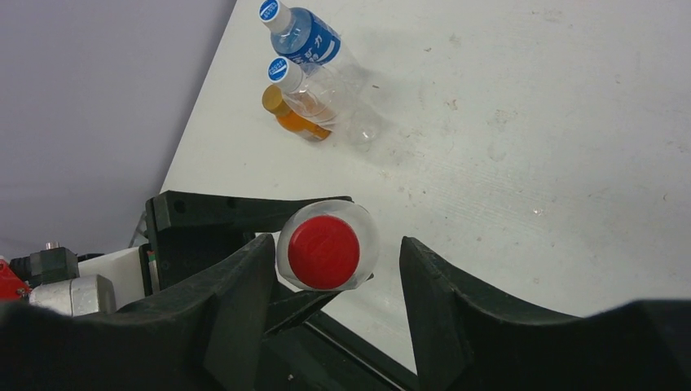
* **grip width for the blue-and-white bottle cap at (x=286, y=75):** 3.8 cm
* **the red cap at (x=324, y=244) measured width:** 3.2 cm
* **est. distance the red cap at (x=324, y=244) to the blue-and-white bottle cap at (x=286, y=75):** 25.6 cm
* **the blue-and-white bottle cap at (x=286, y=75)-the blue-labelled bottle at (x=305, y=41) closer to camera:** The blue-and-white bottle cap
